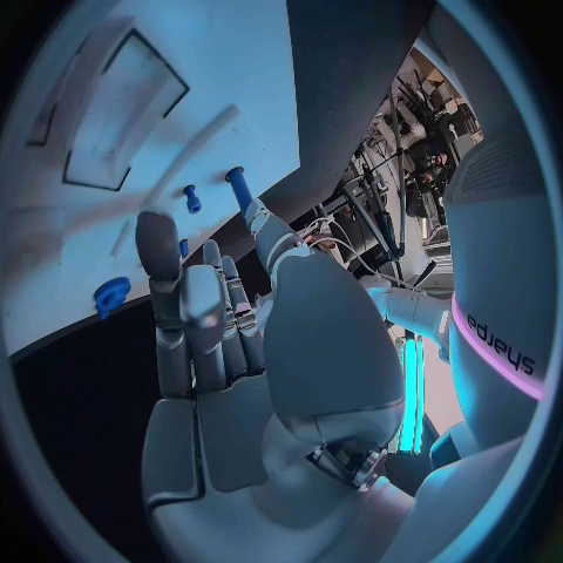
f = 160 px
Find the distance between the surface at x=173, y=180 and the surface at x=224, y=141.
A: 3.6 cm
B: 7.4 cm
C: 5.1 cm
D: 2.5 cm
C
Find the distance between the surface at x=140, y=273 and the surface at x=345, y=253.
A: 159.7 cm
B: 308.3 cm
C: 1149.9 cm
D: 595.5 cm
A
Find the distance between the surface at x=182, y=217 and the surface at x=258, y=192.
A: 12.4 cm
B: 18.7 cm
A
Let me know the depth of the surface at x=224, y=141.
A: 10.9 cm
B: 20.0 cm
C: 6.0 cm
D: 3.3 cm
A
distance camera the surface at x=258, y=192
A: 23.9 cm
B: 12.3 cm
A
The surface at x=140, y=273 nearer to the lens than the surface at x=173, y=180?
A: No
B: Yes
A
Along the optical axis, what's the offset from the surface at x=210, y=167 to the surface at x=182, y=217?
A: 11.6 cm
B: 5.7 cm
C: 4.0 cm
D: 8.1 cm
C
